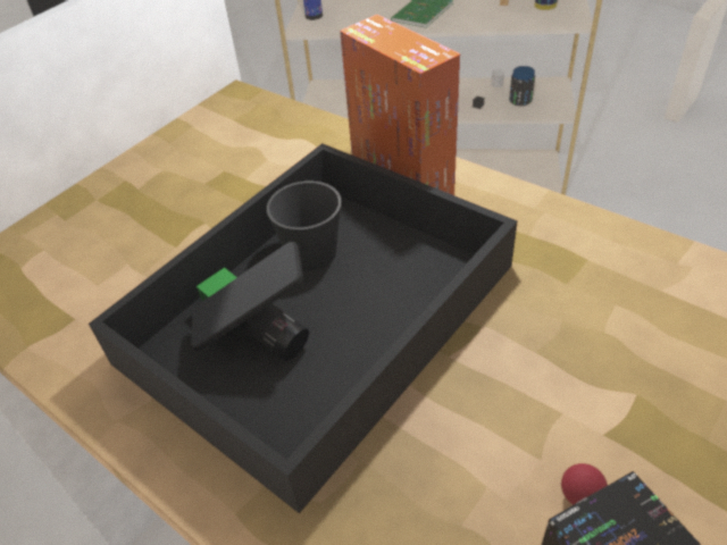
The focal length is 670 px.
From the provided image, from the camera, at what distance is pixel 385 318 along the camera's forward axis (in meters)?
0.788

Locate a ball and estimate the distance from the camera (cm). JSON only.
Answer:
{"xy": [582, 481], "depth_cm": 59.6}

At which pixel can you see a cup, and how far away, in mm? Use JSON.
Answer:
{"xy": [308, 212], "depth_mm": 871}

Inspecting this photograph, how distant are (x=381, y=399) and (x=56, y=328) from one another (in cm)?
43.0

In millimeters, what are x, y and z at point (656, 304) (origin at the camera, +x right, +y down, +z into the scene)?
(333, 37, 781)

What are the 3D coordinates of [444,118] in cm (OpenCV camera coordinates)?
(9.8, -18.6, 81.0)

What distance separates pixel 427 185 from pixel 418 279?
120mm

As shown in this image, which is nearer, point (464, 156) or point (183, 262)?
point (183, 262)

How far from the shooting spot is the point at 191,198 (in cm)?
98.0

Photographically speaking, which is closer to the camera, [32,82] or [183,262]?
[183,262]

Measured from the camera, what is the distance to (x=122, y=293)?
0.850 metres

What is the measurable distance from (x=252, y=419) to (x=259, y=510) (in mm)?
101

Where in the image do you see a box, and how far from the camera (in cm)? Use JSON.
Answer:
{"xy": [402, 100], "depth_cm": 79.5}

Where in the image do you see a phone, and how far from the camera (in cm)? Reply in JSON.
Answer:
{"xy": [247, 295], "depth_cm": 72.1}

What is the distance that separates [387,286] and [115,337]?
1.066 feet

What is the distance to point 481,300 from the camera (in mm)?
797

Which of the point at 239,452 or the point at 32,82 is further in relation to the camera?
the point at 32,82

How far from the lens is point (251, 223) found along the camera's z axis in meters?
0.854

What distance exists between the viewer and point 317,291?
0.826 metres

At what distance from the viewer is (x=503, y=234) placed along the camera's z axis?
0.770 m

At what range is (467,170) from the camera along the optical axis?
97.9 cm
